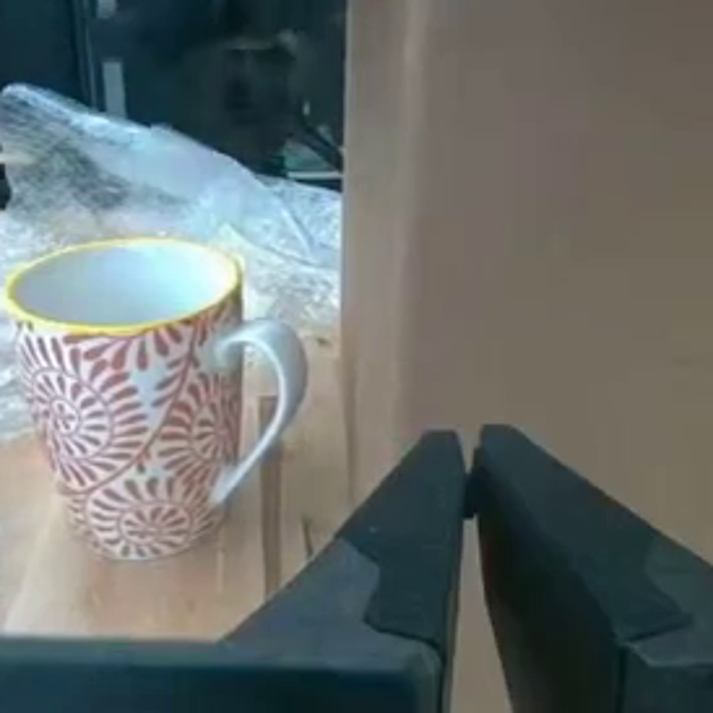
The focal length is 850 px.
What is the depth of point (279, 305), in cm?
55.6
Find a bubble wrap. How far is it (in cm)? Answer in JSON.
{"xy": [115, 178], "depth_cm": 57.7}
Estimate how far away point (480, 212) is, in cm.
17.5
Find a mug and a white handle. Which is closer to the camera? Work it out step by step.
Mug: pixel (134, 334), depth ≈ 28.1 cm
White handle: pixel (261, 334), depth ≈ 31.7 cm
Compare the depths: 28.1 < 31.7
Answer: mug
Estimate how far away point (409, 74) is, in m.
0.166
